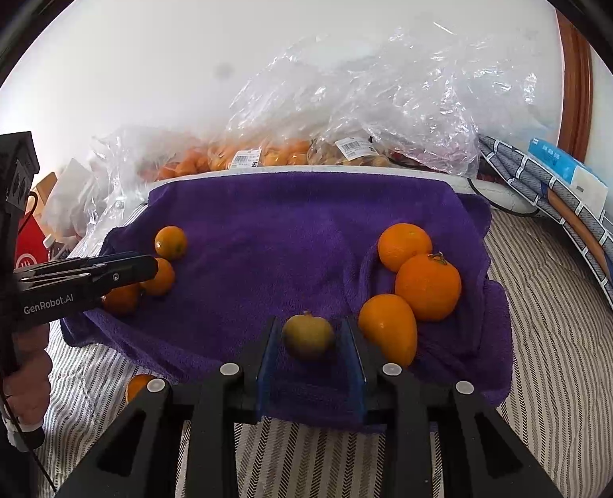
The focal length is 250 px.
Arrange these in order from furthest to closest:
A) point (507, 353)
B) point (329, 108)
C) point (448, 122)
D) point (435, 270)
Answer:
point (329, 108) → point (448, 122) → point (435, 270) → point (507, 353)

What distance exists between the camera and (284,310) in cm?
16.3

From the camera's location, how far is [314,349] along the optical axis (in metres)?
0.120

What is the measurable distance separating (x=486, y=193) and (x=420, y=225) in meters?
0.113

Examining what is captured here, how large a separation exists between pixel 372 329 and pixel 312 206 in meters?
0.159

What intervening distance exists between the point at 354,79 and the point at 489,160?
0.727ft

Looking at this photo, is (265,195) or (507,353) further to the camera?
(265,195)

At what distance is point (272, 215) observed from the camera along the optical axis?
25.0 centimetres

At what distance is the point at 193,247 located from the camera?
0.751 ft

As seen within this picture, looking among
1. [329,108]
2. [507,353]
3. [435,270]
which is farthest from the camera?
[329,108]

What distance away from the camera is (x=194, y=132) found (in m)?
0.410

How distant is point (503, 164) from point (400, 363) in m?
0.275

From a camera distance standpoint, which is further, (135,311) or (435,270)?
(135,311)

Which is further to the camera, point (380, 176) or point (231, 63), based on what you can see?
point (231, 63)

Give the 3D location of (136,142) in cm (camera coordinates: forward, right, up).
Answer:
(28.2, -25.6, 16.4)

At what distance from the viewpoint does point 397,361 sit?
0.106 m

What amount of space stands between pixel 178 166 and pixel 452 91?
1.365ft

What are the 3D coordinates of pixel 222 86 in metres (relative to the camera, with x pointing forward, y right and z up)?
(0.354, -0.151, 0.295)

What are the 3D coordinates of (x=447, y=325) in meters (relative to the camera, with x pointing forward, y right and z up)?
(0.129, 0.087, -0.046)

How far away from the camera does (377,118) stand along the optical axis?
27.8 centimetres

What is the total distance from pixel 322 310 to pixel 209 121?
41.3 cm

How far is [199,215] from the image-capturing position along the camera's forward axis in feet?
0.875

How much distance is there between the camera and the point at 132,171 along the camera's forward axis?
0.934ft
